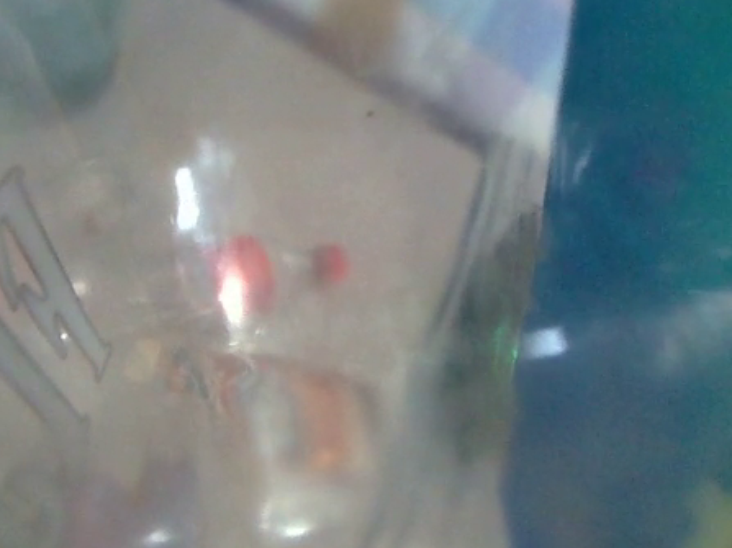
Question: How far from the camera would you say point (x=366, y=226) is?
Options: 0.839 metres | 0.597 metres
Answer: 0.597 metres

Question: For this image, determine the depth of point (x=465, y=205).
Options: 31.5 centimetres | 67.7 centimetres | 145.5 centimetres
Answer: 67.7 centimetres

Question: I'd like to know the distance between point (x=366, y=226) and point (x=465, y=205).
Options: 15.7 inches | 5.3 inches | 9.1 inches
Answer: 5.3 inches

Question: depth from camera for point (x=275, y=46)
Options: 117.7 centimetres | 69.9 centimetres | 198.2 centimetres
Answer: 69.9 centimetres

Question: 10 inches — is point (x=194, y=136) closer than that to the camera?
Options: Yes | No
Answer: No

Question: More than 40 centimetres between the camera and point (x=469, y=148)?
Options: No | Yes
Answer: Yes

